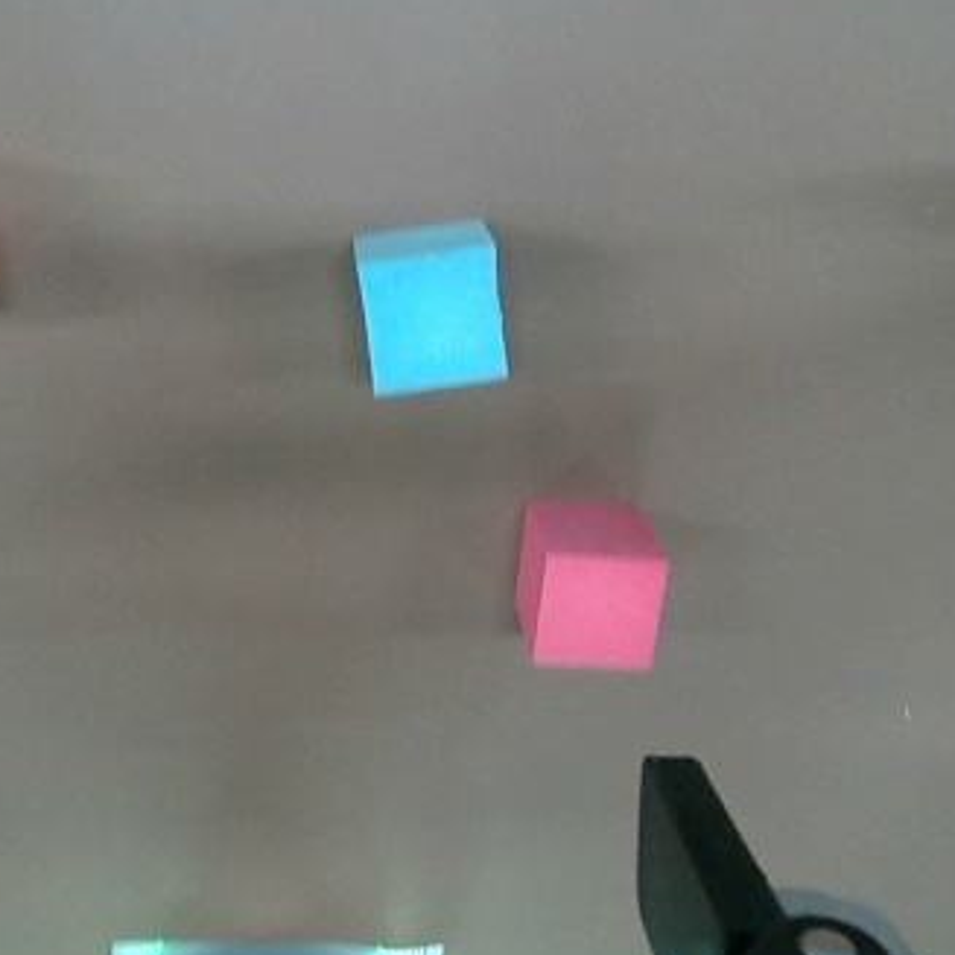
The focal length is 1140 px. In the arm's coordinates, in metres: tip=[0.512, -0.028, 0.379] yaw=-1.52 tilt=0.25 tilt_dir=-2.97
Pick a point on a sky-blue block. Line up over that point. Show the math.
Sky-blue block: at (427, 281)
Where the gripper would land: (334, 213)
Gap right in the image ≈ 0.039 m
Gap up in the image ≈ -0.016 m
Image right, in the arm's axes = (cos(yaw), sin(yaw)) = (cos(-1.52), sin(-1.52)) = (0.051, -0.999)
Image up, in the arm's axes = (-sin(yaw), cos(yaw)) = (0.999, 0.051)
Move = gap right × image right + gap up × image up = 0.039 × (0.051, -0.999) + (-0.016) × (0.999, 0.051) = (-0.014, -0.040) m
New position = tip + move = (0.512, -0.028) + (-0.014, -0.040) = (0.498, -0.068) m
Length of the move = √((-0.014)² + (-0.040)²) = 0.042 m
Lined up to begin with (within 0.02 m)? 0.042 ≥ 0.02, so no
